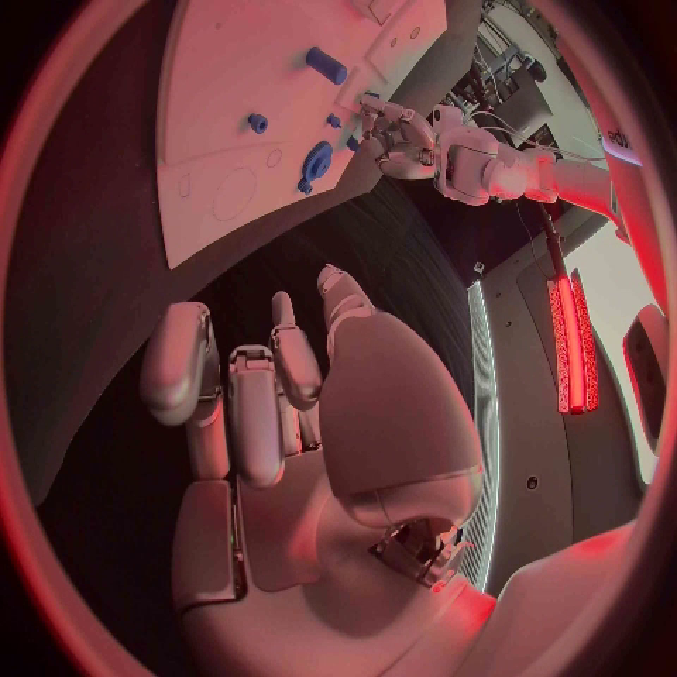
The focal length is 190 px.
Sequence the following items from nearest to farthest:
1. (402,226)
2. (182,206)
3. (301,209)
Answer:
1. (182,206)
2. (301,209)
3. (402,226)

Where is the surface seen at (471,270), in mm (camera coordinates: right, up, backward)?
(2072, 809, -2331)

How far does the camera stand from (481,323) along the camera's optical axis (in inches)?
77.20

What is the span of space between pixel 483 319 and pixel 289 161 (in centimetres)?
264.1

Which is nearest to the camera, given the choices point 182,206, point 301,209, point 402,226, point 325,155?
point 182,206

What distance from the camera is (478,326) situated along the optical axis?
1.970 meters

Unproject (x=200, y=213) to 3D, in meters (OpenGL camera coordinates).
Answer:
(-0.140, 0.106, -0.158)

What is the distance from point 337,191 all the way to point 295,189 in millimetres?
228

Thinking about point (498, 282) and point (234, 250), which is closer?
point (234, 250)

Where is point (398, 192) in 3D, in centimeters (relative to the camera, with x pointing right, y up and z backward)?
(87.8, 155.5, -218.1)

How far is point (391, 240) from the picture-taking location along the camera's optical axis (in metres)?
1.552

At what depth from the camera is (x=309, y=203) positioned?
0.391m

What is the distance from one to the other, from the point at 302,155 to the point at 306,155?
1.1 cm

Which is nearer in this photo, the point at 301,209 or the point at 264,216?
the point at 264,216

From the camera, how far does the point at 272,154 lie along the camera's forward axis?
18.2 centimetres

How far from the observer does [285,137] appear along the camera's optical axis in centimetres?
17.2

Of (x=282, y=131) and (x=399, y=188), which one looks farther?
(x=399, y=188)

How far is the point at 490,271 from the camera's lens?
2215mm

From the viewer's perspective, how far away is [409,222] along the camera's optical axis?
6.598 ft

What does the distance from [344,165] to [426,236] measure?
7.587 feet

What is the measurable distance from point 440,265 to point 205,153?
2535 mm

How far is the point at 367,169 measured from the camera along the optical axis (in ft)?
1.639

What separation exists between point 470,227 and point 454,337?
142.6 cm
